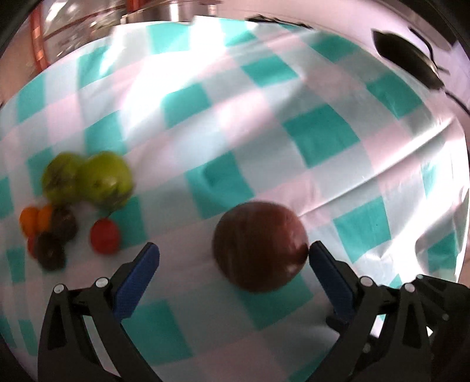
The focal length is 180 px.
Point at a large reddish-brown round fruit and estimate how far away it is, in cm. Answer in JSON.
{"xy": [260, 246], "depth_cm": 9.7}
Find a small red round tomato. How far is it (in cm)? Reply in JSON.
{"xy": [104, 236], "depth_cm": 12.3}
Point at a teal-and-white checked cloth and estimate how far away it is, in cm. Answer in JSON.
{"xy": [323, 138], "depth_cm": 13.2}
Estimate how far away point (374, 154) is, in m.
0.114
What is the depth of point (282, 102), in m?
0.152
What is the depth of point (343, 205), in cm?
13.3
